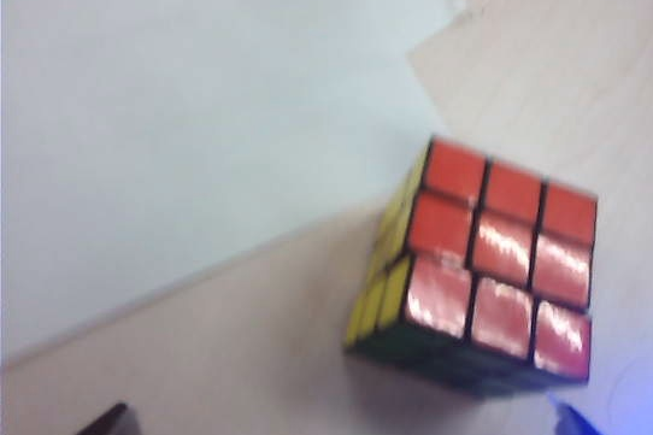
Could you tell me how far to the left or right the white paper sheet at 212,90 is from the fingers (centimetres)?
Left: 6.2 cm
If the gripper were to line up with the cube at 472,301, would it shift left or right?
Right
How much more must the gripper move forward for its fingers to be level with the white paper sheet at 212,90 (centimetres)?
13.5 cm
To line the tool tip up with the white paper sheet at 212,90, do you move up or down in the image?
Up
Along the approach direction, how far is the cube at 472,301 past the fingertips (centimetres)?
4.9 cm
